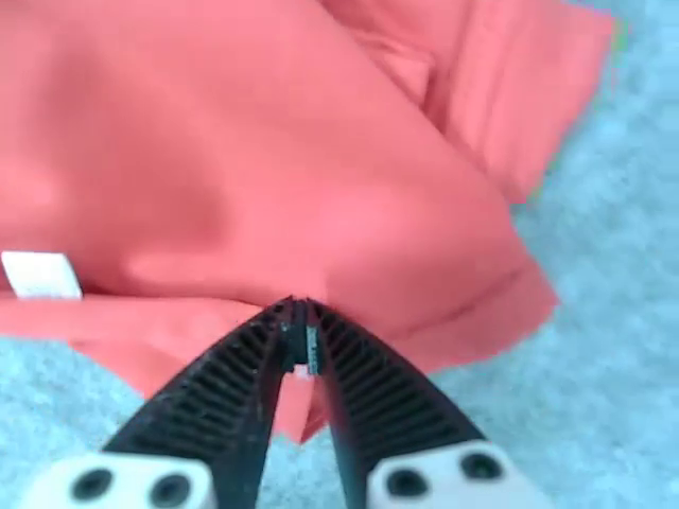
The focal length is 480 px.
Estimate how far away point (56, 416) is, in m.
0.198
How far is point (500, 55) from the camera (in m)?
0.118
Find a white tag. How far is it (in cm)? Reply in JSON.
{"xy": [41, 276], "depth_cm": 14.9}
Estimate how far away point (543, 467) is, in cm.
19.0
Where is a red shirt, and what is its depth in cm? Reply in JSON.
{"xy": [266, 159], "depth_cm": 13.6}
